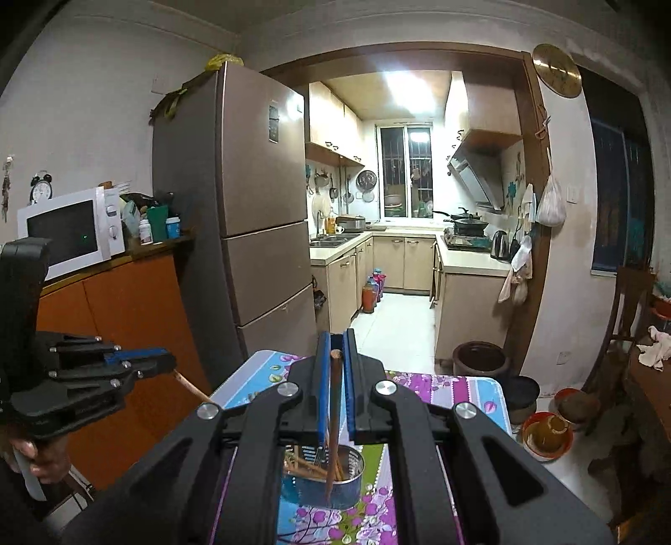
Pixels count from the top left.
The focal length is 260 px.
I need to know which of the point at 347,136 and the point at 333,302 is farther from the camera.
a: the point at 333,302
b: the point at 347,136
b: the point at 347,136
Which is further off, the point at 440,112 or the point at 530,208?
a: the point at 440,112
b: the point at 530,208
a: the point at 440,112
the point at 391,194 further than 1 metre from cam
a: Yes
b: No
a: Yes
